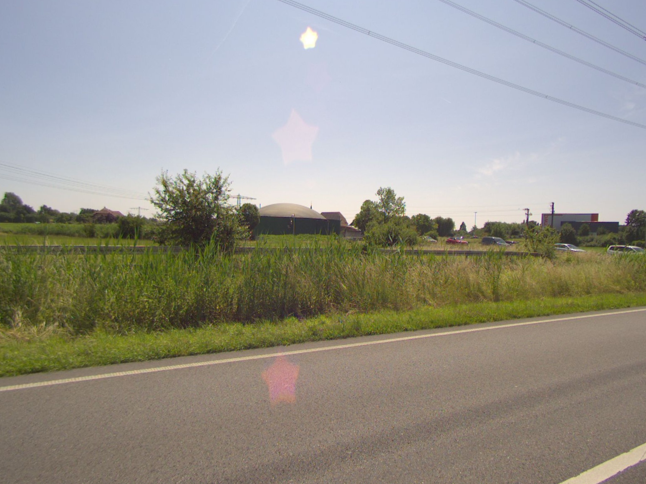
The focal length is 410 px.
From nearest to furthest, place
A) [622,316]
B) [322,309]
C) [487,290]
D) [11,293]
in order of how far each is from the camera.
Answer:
[11,293] → [322,309] → [622,316] → [487,290]

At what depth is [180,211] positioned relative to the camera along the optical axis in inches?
628

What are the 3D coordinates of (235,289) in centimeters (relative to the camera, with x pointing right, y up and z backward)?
(-174, -90, -807)

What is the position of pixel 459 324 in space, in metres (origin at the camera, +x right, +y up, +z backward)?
(2.67, -1.56, -8.17)

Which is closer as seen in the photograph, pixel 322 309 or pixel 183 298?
pixel 183 298

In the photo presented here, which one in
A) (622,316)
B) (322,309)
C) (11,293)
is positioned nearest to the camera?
(11,293)

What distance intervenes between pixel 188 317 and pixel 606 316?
30.6 ft

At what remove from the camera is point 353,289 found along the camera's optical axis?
996 cm

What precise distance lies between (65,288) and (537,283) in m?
13.7

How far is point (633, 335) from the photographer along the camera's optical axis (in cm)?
751

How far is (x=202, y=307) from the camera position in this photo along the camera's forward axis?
25.4ft

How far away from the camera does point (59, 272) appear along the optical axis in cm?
735

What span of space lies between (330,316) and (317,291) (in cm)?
82

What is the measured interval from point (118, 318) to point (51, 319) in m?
1.07

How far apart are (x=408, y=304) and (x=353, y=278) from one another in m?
1.49

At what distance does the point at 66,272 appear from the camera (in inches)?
293

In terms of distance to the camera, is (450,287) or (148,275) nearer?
(148,275)

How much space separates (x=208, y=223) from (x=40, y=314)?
9.49m

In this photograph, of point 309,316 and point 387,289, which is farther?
point 387,289

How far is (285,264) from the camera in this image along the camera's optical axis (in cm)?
907

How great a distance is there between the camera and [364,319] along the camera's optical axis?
26.0ft

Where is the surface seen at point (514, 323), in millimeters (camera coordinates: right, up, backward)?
(3800, -1565, -8326)

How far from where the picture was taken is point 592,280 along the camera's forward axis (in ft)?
51.5
